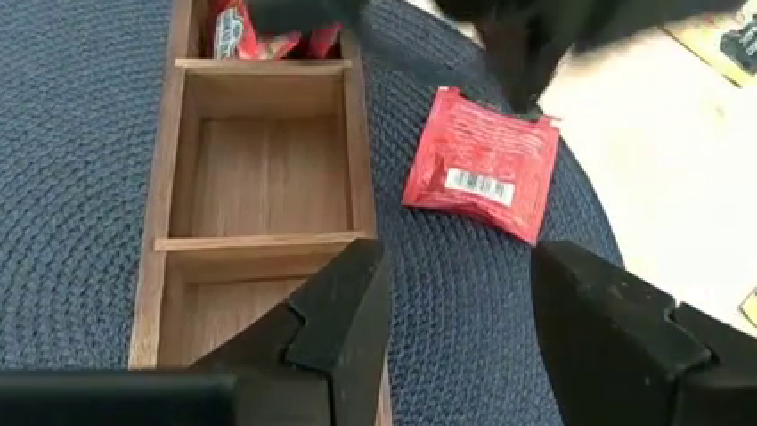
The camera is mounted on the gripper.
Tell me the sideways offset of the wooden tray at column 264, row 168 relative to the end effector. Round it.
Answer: left by 3 inches
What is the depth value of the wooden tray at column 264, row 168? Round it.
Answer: ~10 inches
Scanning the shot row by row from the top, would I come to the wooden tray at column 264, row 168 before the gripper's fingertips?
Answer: yes
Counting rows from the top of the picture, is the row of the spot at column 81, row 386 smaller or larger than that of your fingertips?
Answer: larger
